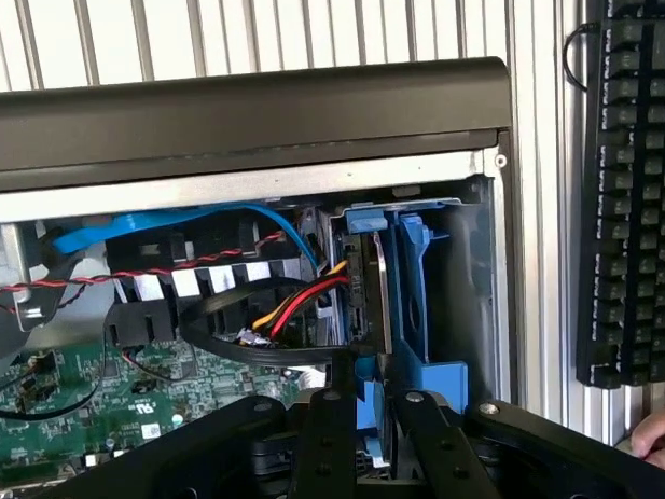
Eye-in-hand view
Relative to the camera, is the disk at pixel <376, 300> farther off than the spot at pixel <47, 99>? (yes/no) yes
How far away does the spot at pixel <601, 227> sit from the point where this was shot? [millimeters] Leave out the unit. 336
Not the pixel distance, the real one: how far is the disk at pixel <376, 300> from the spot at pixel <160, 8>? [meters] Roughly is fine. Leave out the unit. 0.28
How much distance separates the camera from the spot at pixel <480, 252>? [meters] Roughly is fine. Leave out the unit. 0.20
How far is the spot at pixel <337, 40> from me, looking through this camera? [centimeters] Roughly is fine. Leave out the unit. 33
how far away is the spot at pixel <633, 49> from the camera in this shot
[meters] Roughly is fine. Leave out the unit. 0.31
